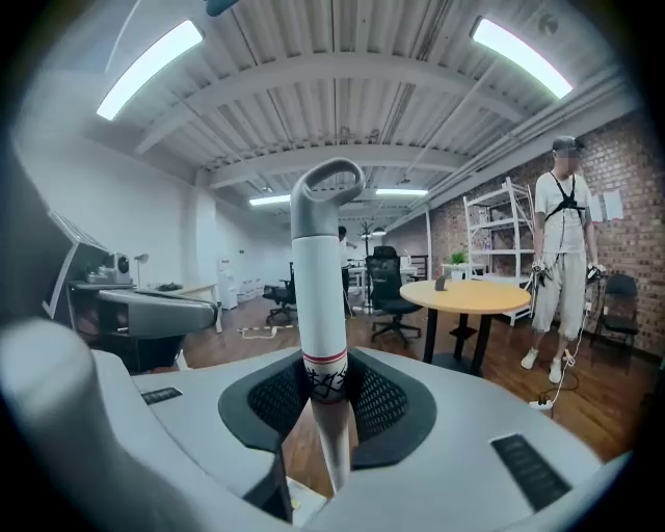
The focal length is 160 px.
By my estimate, the surface at (466,175) is 3.75 m from the camera.
Relative to the camera, the surface at (325,120) sits at a depth of 2.75 m.
Relative to the camera, the surface at (236,336) sits at a depth of 3.06 m.
The surface at (411,242) sits 8.02 m from the camera.
The segment joining the surface at (210,192) and the surface at (236,336) has a length of 4.56 m.
